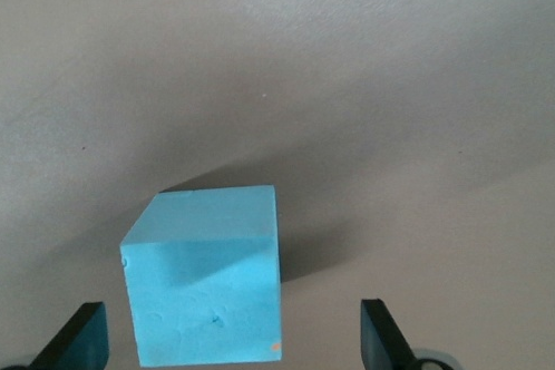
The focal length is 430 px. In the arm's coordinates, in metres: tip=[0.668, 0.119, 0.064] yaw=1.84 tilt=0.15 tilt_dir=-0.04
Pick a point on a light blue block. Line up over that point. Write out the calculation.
Light blue block: at (201, 275)
Spot straight below the gripper: (237, 293)
Offset right in the picture ≈ -0.013 m
Offset up in the picture ≈ 0.008 m
Picture right, in the arm's axes = (cos(yaw), sin(yaw)) = (cos(1.84), sin(1.84)) = (-0.266, 0.964)
Picture up, in the arm's axes = (-sin(yaw), cos(yaw)) = (-0.964, -0.266)
Move = offset right · picture right + offset up · picture up = -0.013 · (-0.266, 0.964) + 0.008 · (-0.964, -0.266) = (-0.004, -0.015) m
New position = tip + move = (0.668, 0.119) + (-0.004, -0.015) = (0.664, 0.104) m
Distance to move = √((-0.004)² + (-0.015)²) = 0.016 m
Lined up before moving (within 0.02 m)? 0.016 < 0.02, so yes
